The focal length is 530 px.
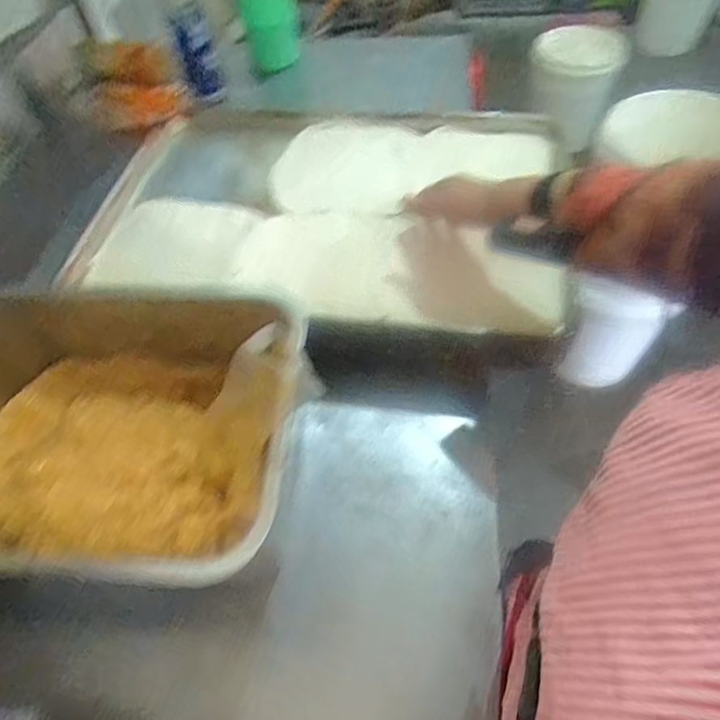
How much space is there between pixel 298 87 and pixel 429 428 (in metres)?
1.021

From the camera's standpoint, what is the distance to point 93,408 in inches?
20.60

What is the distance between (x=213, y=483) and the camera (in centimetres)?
44.2

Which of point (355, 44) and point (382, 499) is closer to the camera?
point (382, 499)

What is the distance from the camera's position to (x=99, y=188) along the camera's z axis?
856 millimetres

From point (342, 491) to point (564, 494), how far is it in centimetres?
21.7

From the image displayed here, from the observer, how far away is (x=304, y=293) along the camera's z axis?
0.656 meters

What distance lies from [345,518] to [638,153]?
1224 mm

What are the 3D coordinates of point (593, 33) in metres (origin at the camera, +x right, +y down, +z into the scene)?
(0.816, -1.141, 1.849)

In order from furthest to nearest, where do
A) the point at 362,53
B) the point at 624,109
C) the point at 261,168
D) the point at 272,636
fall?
the point at 362,53 → the point at 624,109 → the point at 261,168 → the point at 272,636

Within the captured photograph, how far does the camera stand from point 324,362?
1.859 feet

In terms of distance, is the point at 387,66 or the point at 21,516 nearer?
the point at 21,516

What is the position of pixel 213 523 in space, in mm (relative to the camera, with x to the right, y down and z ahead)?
(-112, 125, 405)

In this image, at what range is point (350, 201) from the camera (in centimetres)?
83.5

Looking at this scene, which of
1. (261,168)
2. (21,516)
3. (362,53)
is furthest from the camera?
(362,53)

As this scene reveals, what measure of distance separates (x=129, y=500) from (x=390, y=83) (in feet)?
4.015

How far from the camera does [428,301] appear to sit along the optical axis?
0.621 meters

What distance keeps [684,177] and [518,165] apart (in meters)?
0.440

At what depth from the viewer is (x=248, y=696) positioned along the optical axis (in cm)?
47.7

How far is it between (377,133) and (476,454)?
487 millimetres

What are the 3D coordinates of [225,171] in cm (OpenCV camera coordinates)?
(-18.8, -26.3, 73.7)

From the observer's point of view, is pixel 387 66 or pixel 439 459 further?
pixel 387 66

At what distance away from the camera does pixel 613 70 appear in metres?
2.086
